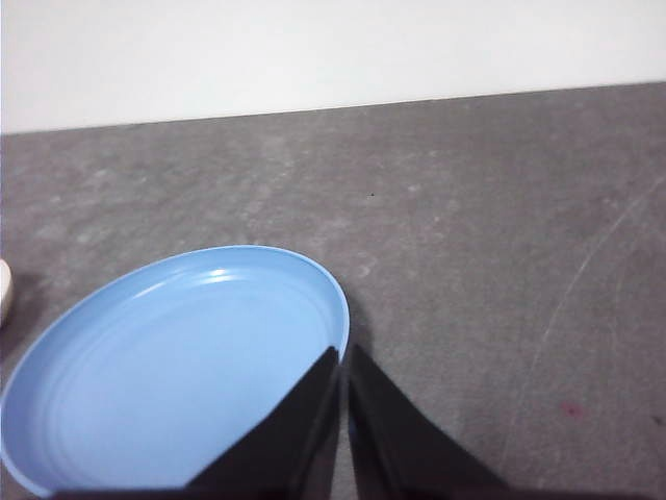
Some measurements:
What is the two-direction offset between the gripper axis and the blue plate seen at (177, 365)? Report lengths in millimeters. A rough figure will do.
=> Left: 105 mm, down: 105 mm
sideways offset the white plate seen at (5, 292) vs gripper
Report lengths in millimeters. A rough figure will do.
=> Left: 253 mm
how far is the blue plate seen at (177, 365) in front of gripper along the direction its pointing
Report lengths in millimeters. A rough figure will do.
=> 148 mm
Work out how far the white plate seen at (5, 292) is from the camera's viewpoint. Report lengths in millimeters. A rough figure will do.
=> 354 mm
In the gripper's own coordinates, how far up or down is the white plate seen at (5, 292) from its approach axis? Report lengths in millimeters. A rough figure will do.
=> Down: 86 mm
